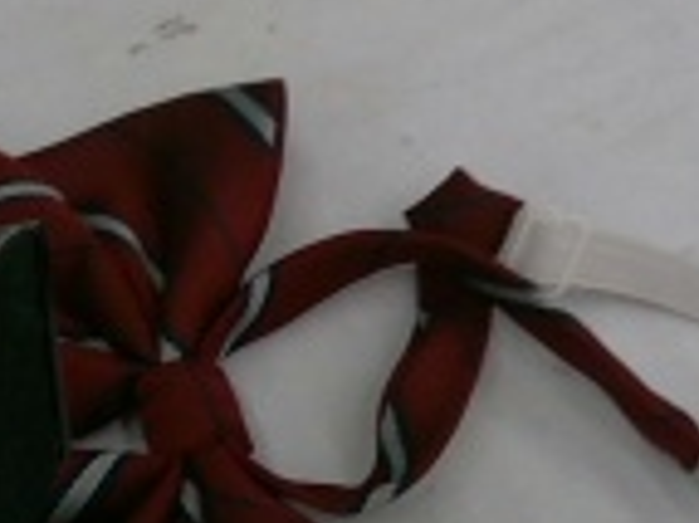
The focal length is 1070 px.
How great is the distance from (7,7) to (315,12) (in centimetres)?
6.7

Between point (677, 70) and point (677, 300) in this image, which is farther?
point (677, 70)

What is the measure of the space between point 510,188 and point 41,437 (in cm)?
13.9

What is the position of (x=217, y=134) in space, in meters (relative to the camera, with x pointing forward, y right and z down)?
(0.197, -0.024, -0.024)

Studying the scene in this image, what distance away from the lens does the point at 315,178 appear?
21.5cm

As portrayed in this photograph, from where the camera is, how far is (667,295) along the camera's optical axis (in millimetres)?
205

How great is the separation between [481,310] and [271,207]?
42mm

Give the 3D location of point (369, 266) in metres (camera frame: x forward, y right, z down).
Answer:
(0.197, 0.004, 0.001)

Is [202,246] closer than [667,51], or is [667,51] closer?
[202,246]

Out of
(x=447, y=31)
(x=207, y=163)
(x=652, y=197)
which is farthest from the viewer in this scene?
(x=447, y=31)

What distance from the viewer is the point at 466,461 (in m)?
0.185

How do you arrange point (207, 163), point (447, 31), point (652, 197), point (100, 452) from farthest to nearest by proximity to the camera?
point (447, 31), point (652, 197), point (207, 163), point (100, 452)

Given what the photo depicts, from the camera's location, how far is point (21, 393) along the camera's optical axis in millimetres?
91

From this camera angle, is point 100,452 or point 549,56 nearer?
point 100,452

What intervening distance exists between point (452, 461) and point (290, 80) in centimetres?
9.0

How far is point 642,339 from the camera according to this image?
0.200 m

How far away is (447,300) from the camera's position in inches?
7.50

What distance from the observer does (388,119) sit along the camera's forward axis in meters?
0.224

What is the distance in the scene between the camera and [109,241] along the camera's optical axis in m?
0.187

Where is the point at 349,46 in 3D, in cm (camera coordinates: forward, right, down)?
(23.4, 0.0, -4.8)

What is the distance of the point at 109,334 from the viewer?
18.0cm

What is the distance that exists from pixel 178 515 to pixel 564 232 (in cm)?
8.2
